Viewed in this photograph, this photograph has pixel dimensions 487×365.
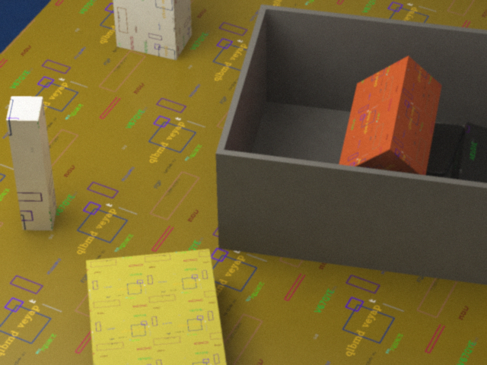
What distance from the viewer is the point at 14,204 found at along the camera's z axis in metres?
2.221

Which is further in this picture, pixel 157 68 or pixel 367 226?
pixel 157 68

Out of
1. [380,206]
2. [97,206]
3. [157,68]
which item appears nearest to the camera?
[380,206]

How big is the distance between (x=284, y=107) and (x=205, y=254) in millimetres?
357

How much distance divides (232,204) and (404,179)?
22.9cm

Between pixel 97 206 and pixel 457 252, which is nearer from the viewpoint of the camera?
pixel 457 252

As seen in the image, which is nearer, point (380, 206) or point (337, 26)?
point (380, 206)

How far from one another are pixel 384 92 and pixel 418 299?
270 mm

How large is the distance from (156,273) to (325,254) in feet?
0.746

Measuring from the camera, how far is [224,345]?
204.0 cm

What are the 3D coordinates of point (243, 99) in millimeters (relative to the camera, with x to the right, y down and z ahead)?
(0, -108, 2151)

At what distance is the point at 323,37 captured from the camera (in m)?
2.257

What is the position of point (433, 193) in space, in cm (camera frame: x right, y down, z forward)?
(23.1, 1.3, 201.4)

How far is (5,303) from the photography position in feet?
6.871

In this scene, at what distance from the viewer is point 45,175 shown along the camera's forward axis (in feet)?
6.931

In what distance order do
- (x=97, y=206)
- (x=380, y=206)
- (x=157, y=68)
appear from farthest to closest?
(x=157, y=68)
(x=97, y=206)
(x=380, y=206)

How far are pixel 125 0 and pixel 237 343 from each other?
596mm

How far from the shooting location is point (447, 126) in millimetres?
2242

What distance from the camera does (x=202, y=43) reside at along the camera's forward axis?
2457 millimetres

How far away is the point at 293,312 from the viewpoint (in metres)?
2.077

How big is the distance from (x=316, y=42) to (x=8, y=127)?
460mm

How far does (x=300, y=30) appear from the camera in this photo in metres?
2.257

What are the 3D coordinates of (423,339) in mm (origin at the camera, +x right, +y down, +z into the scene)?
(222, 194, 2044)
